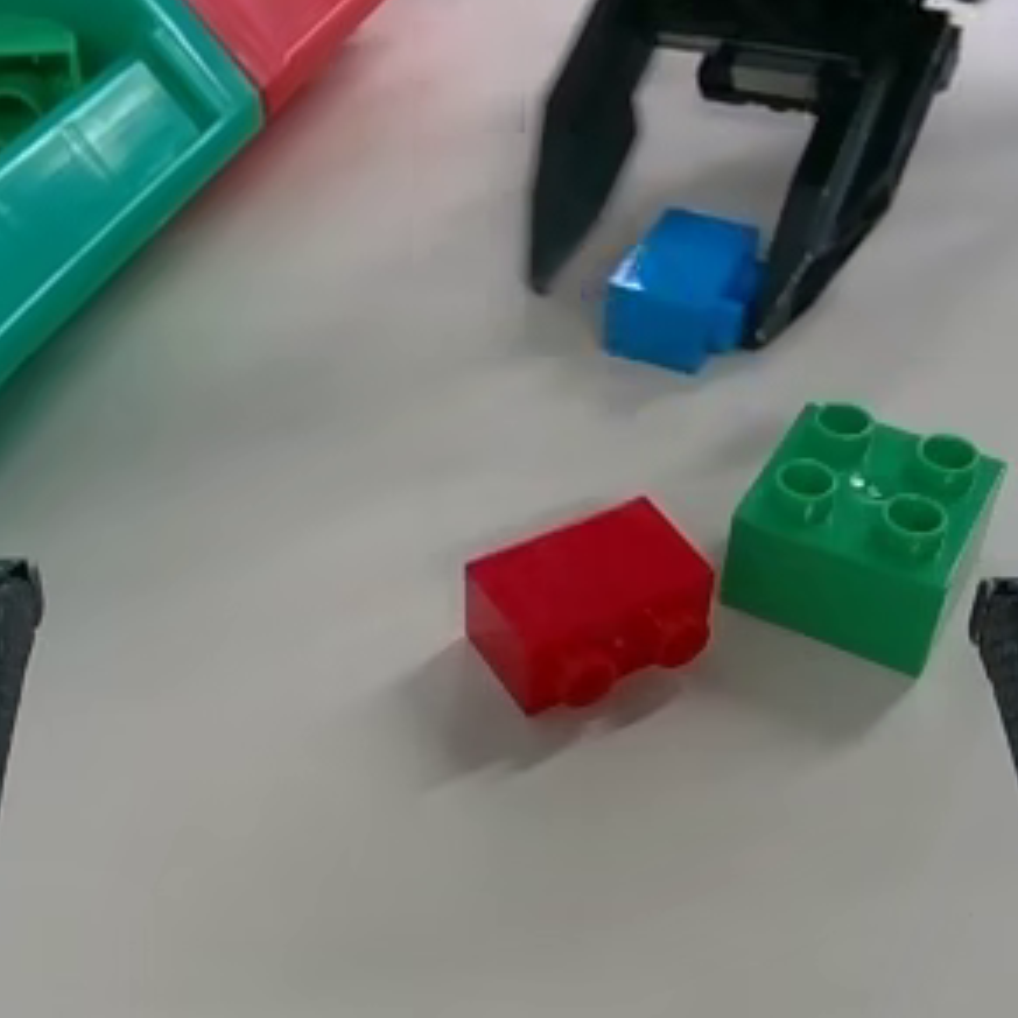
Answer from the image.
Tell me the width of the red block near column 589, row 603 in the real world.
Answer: 1.0 in
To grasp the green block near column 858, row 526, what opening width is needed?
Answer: 1.3 in
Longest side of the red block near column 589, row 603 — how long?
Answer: 1.4 in
